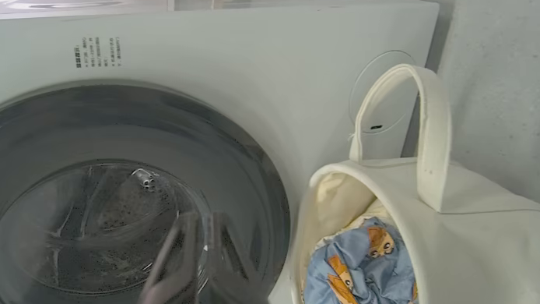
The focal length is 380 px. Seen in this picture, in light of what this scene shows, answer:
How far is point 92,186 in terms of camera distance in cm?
47.5

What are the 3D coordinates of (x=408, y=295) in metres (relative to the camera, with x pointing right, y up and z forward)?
(0.151, -0.159, 0.447)

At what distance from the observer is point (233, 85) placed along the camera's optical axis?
438 millimetres

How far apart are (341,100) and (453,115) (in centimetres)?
15.8

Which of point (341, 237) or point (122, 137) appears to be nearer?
point (122, 137)

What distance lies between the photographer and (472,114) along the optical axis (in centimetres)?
53.4

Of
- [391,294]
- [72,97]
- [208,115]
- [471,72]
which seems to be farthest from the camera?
[471,72]

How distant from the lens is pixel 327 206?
0.552 metres

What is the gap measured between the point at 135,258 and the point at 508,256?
457 mm

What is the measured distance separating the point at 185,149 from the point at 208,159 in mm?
31

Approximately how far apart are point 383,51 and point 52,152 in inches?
16.05

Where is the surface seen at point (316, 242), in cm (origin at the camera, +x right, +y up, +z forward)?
(6.5, -13.3, 58.1)

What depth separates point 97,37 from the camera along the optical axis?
355 mm

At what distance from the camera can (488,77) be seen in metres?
0.510

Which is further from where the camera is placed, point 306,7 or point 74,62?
point 306,7

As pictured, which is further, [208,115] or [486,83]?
[486,83]

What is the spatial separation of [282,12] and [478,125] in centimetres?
29.1

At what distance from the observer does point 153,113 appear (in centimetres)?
37.5

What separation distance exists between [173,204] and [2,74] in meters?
0.280

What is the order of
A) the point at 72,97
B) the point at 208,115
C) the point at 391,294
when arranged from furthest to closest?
the point at 391,294, the point at 208,115, the point at 72,97

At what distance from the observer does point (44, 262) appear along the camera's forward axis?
18.36 inches

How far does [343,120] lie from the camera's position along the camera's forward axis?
0.529 metres

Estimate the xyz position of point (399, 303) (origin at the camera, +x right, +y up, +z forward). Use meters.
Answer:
(0.145, -0.174, 0.460)
